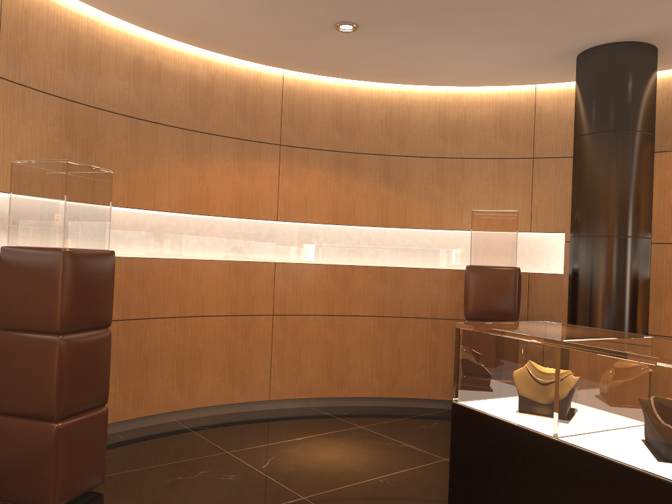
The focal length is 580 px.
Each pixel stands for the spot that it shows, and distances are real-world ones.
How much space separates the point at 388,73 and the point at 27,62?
311 centimetres

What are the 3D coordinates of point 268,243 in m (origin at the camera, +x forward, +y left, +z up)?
(5.65, 0.66, 0.09)

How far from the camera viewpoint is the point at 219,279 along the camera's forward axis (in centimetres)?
539

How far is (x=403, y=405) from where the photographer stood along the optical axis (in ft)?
19.8

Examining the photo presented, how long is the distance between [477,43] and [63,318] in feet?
12.2

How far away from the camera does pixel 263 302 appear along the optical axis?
5627 mm

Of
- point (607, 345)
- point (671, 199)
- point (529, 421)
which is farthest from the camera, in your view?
point (671, 199)

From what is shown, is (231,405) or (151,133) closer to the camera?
(151,133)

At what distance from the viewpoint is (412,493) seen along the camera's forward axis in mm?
3778

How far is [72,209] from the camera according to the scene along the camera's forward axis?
3345mm

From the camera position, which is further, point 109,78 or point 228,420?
point 228,420

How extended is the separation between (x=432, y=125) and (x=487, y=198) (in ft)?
3.08

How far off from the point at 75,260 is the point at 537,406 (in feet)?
8.41

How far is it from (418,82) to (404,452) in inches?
139

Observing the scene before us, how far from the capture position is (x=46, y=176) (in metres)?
3.33

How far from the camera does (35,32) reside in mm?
4049

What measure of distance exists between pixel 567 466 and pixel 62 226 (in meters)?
2.82

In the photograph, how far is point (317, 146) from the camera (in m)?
5.85

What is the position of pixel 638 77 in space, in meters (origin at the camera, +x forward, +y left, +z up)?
(4.58, -2.38, 1.37)

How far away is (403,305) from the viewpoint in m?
6.00

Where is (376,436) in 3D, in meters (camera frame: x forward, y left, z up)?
(4.97, -0.34, -1.58)

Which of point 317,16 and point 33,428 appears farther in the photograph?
point 317,16

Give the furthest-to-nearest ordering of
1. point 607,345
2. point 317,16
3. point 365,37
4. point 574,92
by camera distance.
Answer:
point 574,92 → point 365,37 → point 317,16 → point 607,345
